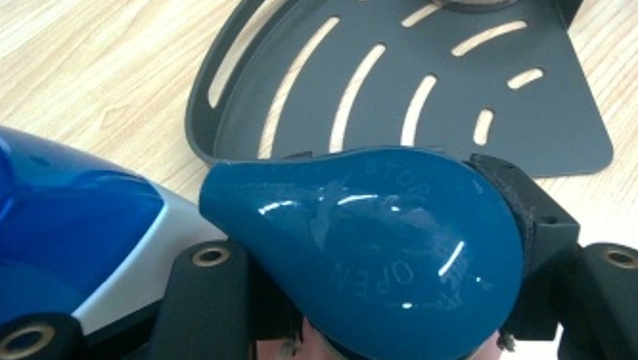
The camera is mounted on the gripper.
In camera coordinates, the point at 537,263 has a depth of 8 centimetres.
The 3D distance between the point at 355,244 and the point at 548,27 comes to 26 centimetres.
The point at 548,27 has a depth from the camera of 26 centimetres.
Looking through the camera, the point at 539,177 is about 21 centimetres away.
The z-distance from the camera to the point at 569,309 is 7 centimetres.
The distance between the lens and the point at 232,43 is 25 centimetres.
